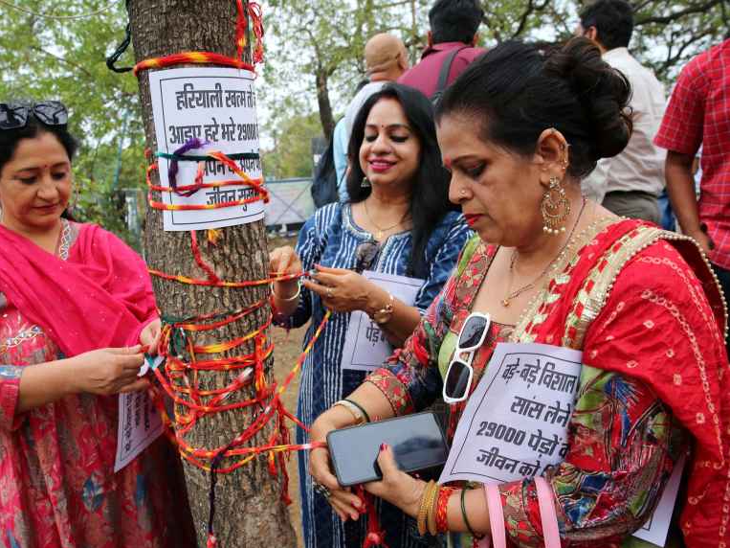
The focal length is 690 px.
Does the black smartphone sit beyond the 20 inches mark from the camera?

Yes.

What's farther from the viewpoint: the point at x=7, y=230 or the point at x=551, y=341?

Between the point at x=7, y=230 and the point at x=551, y=341, the one lying at greater depth is the point at x=7, y=230.

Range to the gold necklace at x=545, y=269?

The gold necklace at x=545, y=269 appears at a camera distance of 34 inches.

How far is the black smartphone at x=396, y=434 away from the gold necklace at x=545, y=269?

A straight line from the black smartphone at x=396, y=434 to the gold necklace at x=545, y=269 would be 11 inches long.

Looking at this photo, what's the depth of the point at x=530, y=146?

The distance from the camera to the point at x=530, y=146 is 32 inches.

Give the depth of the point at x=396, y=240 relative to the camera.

Seen from the camera, the point at x=396, y=240 lies at a depth of 48 inches.

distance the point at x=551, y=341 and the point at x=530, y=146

The distance from the point at x=551, y=341 to the point at x=530, y=146 is 9 inches.

